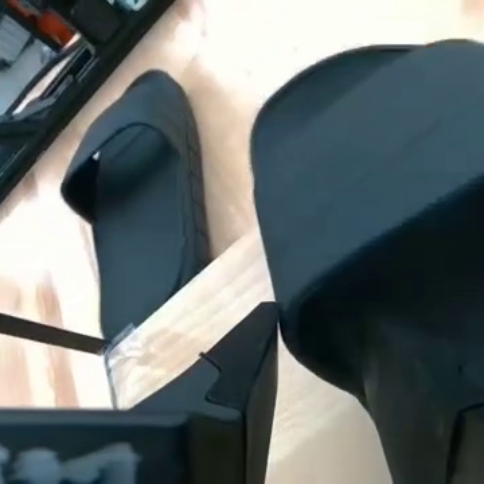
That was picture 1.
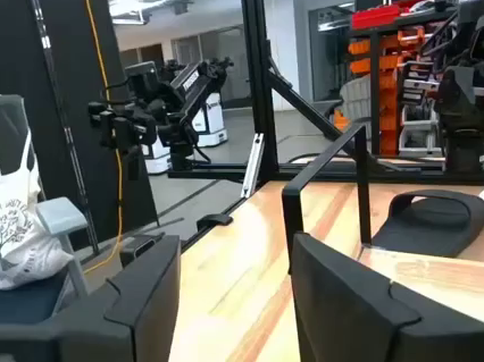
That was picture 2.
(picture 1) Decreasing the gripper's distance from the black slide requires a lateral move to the left.
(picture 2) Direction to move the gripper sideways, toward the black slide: right.
